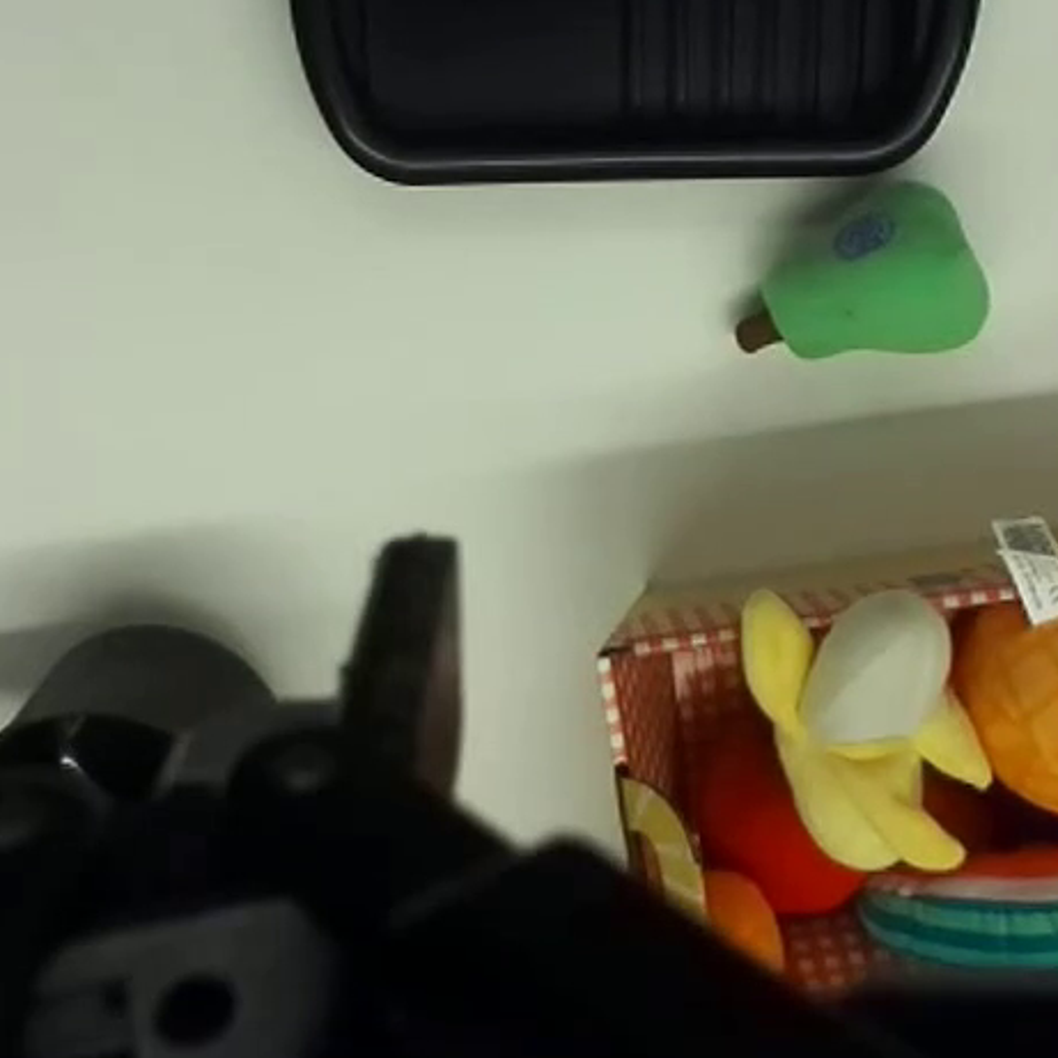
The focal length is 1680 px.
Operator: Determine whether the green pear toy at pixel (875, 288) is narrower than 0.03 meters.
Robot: No
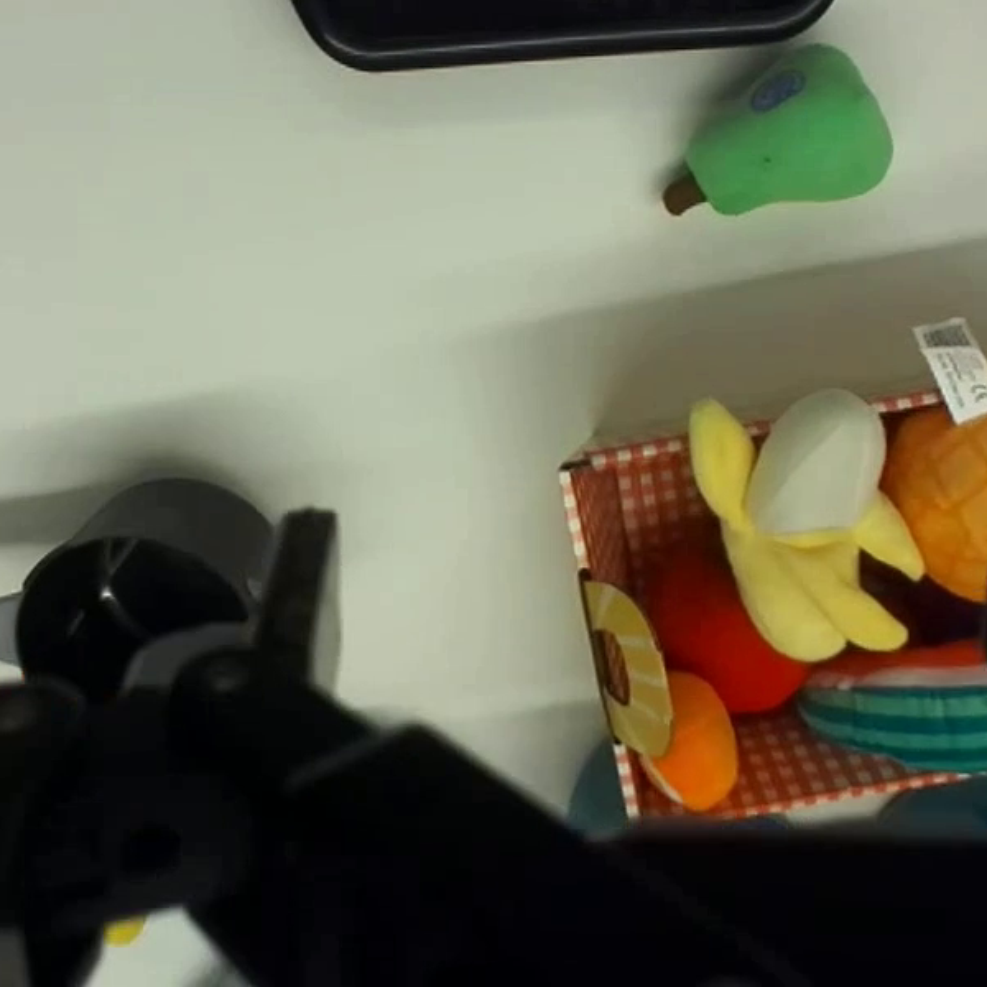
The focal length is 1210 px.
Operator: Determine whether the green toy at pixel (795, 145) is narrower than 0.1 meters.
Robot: Yes
